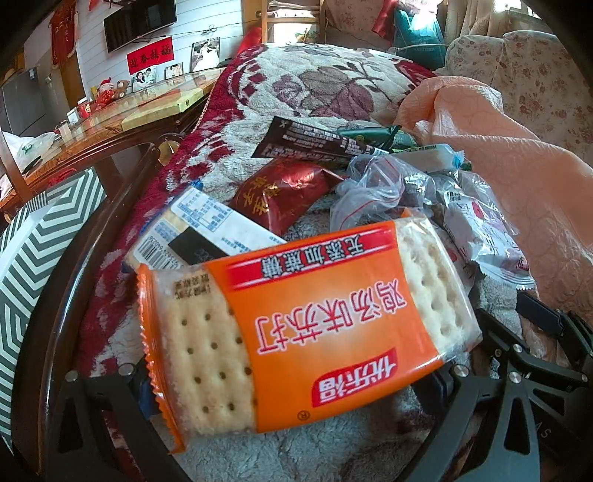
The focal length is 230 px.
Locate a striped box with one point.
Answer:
(33, 260)

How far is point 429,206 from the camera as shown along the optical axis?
12.2 cm

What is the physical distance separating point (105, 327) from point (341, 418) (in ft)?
0.480

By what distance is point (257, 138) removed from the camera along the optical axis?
0.228 metres

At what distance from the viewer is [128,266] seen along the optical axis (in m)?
0.095

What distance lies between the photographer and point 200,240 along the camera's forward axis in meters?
0.098

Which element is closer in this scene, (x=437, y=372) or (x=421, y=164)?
(x=437, y=372)

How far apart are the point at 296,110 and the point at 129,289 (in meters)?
0.352

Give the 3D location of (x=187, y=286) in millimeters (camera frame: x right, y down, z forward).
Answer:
(-33, 10, 65)

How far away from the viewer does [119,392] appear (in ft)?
0.159

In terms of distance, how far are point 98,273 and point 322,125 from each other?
29.1cm

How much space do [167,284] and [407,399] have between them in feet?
0.366

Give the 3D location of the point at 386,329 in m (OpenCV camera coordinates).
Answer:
(0.027, 0.022, 0.060)

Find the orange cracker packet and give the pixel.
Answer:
(307, 329)

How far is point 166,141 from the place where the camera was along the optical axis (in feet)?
1.375

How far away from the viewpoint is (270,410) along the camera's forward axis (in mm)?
50

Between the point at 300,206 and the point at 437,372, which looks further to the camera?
the point at 300,206

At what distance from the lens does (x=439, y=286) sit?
0.067 metres

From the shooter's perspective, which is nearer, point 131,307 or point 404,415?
point 404,415

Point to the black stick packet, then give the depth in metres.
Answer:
(315,141), 0.111 metres

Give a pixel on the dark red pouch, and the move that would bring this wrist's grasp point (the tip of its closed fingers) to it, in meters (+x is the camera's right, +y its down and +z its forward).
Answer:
[285, 192], offset (-0.004, -0.069, -0.010)

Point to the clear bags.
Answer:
(385, 185)
